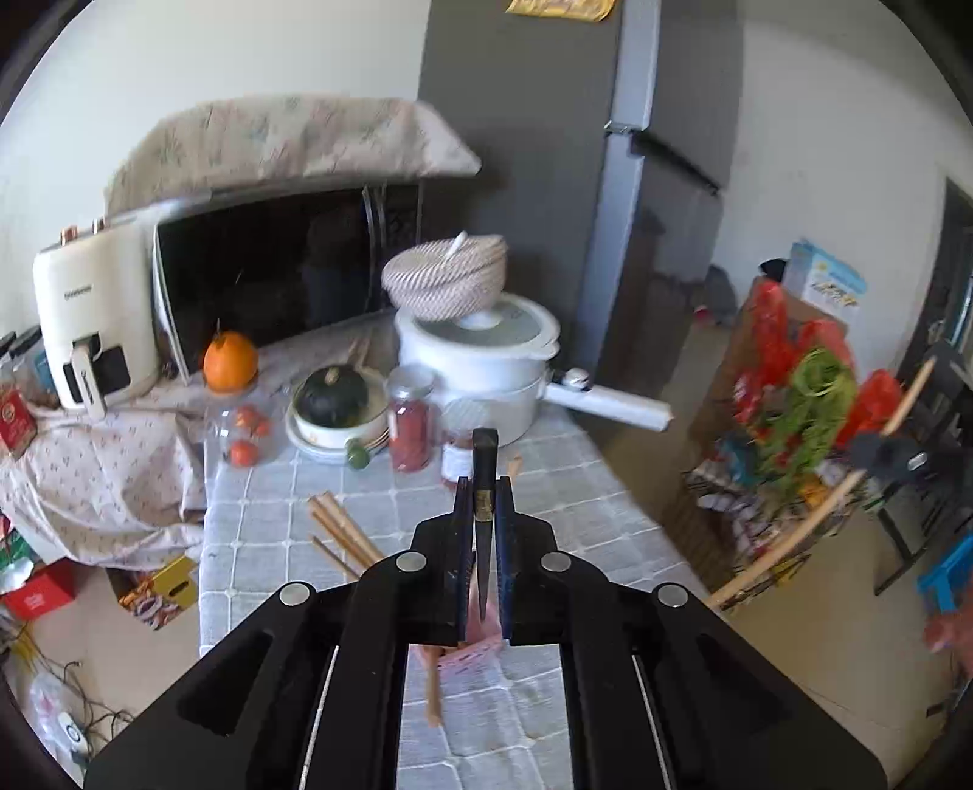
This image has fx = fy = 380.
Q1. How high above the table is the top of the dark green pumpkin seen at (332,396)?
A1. 111 millimeters

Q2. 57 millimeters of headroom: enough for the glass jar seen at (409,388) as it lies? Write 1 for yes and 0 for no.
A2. 0

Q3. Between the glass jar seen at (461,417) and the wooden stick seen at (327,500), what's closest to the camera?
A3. The wooden stick

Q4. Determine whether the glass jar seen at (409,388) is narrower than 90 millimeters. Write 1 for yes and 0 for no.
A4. 1

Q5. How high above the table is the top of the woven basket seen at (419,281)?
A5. 291 millimeters

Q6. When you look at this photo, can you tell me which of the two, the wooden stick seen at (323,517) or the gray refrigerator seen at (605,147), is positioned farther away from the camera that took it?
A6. The gray refrigerator

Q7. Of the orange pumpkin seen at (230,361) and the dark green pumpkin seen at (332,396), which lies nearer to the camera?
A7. The orange pumpkin

